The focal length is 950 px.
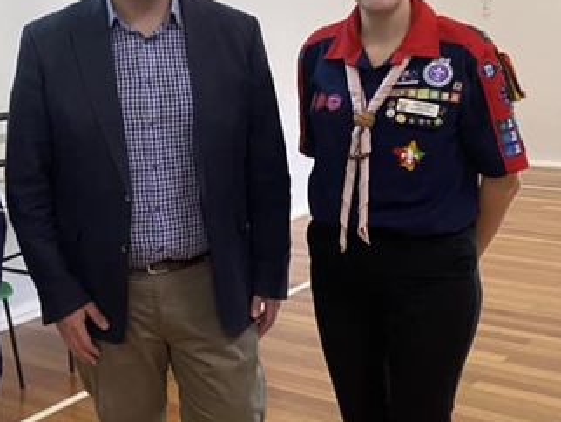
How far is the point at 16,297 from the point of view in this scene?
4431mm

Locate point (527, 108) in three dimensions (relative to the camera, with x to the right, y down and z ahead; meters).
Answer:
(2.11, -0.88, 8.33)

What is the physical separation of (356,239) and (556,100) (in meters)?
6.83

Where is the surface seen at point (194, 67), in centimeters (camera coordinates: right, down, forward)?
(-17, -28, 183)

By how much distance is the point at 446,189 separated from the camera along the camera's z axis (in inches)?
69.7

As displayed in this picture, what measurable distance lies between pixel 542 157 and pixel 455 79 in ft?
22.5

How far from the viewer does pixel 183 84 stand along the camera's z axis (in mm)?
1838

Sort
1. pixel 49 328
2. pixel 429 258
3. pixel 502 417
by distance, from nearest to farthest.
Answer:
pixel 429 258 → pixel 502 417 → pixel 49 328

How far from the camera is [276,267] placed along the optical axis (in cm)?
199

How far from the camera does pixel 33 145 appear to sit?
5.90ft

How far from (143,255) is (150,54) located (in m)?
0.39

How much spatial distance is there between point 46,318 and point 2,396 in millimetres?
1848

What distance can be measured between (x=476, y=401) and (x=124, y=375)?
187 cm

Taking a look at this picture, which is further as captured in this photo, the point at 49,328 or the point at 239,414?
the point at 49,328

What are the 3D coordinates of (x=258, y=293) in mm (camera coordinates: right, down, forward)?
(-47, 172, 1986)

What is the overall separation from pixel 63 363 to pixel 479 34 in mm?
2628

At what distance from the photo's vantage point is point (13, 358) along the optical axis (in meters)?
3.96

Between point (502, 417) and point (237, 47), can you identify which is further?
point (502, 417)

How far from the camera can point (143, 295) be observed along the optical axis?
186 centimetres

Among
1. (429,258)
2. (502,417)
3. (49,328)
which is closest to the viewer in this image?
(429,258)

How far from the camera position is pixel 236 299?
1.90 m

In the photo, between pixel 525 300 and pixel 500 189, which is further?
pixel 525 300

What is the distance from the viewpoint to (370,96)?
179 cm
